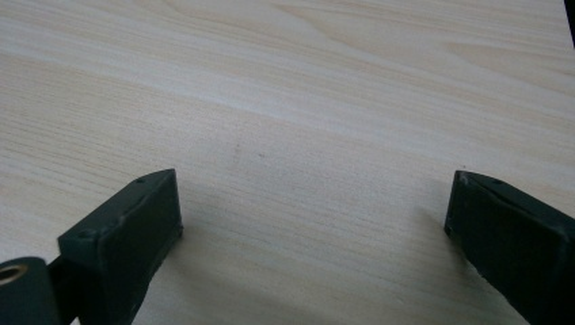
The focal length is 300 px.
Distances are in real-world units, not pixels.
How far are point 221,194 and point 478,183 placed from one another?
0.258 feet

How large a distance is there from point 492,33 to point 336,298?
0.148 m

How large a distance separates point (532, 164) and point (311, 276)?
0.095 metres

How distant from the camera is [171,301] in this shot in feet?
0.293

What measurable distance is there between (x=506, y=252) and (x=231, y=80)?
0.113m

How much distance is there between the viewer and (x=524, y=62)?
5.36 inches

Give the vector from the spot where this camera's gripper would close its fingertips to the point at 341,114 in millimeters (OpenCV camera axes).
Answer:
(13, -26, 10)

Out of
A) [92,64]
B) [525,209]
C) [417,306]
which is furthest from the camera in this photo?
[92,64]

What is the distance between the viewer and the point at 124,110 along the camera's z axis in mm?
122

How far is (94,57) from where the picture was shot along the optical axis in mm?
137

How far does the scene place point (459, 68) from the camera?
0.440ft

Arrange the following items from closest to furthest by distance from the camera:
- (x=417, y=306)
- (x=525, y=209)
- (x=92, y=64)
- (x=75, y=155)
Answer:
(x=525, y=209) < (x=417, y=306) < (x=75, y=155) < (x=92, y=64)

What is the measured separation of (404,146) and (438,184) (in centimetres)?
1.9

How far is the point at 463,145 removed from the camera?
0.115 m

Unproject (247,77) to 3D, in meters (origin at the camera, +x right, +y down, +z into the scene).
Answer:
(-0.018, -0.037, 0.131)

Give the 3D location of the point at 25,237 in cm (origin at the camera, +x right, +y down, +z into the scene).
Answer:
(-8.7, 2.5, 9.8)

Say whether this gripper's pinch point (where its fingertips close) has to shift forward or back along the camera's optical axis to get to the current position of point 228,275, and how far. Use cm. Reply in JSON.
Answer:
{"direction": "back", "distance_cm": 2.0}

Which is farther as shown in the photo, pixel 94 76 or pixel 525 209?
pixel 94 76

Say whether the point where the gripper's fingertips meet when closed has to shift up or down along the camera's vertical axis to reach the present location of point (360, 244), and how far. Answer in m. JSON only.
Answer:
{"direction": "down", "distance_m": 0.021}

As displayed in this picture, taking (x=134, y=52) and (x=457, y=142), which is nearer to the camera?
(x=457, y=142)

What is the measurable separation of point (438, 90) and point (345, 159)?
0.056 metres

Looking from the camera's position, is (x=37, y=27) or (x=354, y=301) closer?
(x=354, y=301)

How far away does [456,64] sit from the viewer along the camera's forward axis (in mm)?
135

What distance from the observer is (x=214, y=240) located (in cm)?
9.8

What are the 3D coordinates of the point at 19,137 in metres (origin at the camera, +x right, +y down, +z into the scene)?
(-0.106, -0.010, 0.116)

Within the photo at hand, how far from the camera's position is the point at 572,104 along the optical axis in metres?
0.125

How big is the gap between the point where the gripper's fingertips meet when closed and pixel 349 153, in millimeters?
18
